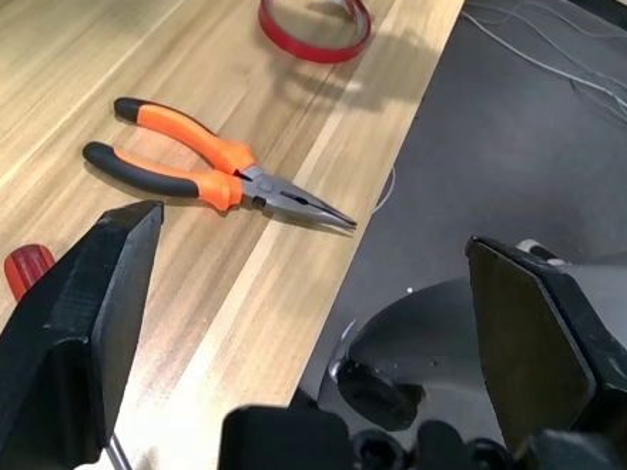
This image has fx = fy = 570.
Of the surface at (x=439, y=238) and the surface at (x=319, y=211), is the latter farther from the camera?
no
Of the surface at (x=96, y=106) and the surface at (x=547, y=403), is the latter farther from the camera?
no
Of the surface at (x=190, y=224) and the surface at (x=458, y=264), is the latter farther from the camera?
yes
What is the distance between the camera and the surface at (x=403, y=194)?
around 45.7 inches
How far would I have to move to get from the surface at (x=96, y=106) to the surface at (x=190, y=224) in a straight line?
around 4.1 inches
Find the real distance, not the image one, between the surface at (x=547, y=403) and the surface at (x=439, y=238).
around 41.4 inches
